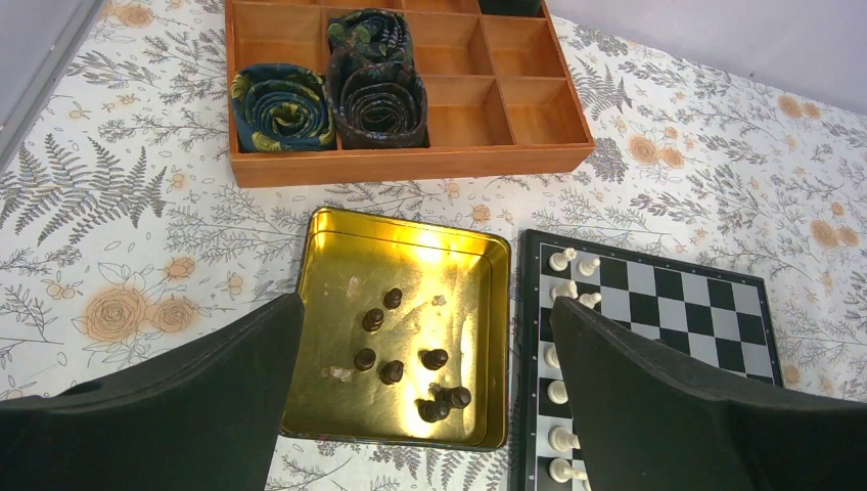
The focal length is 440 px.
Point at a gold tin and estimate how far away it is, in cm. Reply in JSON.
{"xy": [337, 246], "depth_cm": 39.0}
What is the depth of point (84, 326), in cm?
32.6
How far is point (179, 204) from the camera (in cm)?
37.5
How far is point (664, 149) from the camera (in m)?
0.54
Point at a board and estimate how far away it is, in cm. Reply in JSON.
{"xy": [664, 297], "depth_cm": 43.9}
